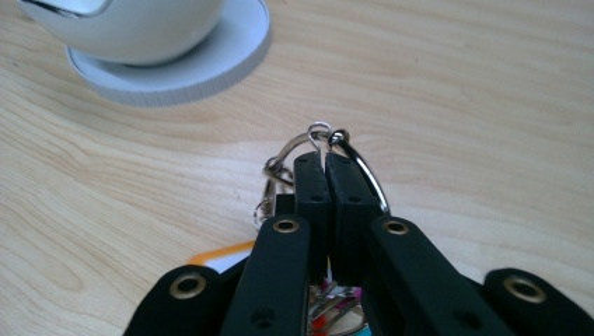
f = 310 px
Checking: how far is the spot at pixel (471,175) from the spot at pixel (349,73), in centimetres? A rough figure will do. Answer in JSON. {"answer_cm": 12}
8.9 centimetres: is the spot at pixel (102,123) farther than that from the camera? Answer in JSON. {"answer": true}
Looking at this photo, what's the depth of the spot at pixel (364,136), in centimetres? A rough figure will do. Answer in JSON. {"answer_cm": 21}
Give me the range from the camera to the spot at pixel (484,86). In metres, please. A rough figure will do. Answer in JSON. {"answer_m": 0.24}
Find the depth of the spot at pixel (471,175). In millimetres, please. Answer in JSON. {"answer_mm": 192}
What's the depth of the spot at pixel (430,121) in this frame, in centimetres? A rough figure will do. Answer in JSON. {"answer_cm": 22}
